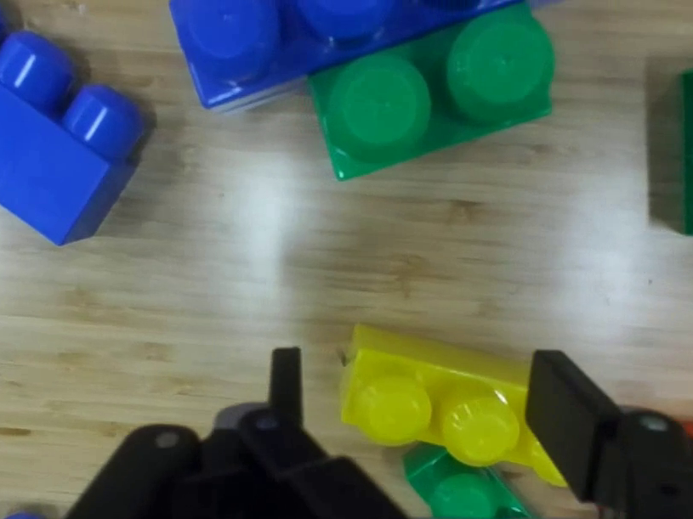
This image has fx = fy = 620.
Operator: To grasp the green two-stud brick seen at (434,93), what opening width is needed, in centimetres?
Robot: 3
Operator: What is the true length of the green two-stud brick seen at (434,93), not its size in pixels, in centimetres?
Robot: 6
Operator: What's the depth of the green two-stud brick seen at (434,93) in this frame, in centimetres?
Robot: 16
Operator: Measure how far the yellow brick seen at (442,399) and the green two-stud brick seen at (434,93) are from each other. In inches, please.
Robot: 4
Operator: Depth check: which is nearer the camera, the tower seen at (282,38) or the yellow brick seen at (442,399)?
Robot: tower
